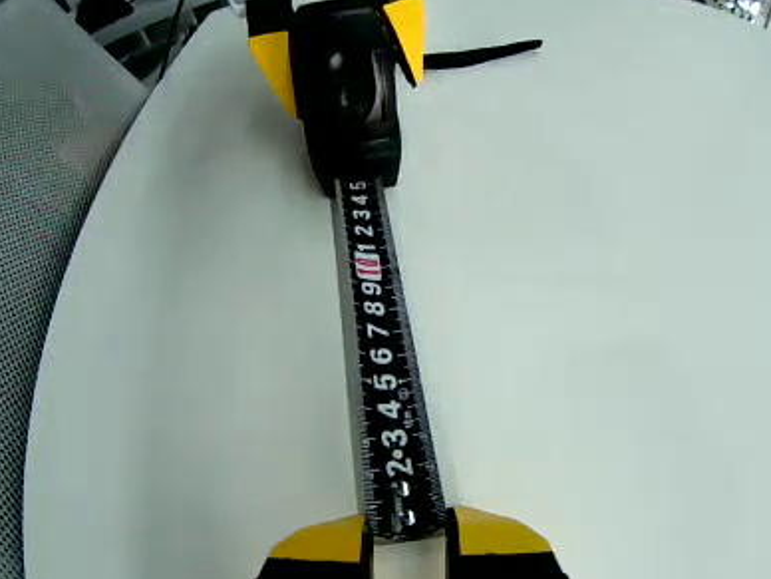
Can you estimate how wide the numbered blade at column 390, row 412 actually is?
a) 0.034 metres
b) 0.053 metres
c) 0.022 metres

c

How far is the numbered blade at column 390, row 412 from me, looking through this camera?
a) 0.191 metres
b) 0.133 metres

b

